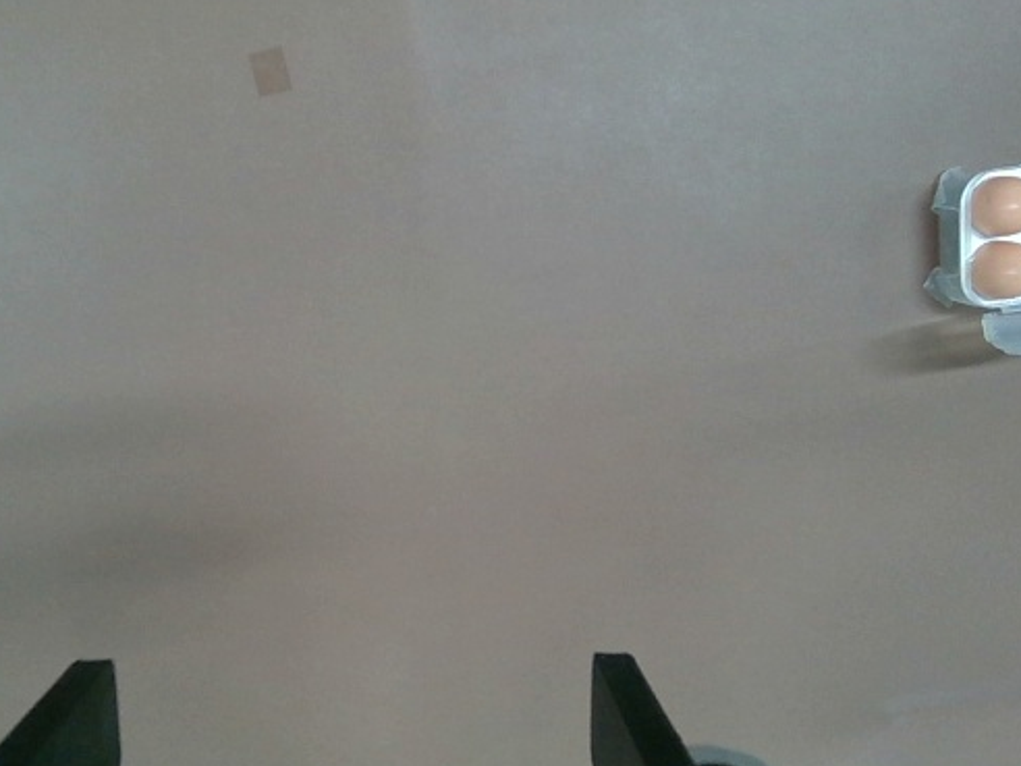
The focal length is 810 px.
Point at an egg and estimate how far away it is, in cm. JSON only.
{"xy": [1009, 202], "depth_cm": 55.2}
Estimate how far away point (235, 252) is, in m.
0.578
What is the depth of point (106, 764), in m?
0.146
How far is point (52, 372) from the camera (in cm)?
58.5
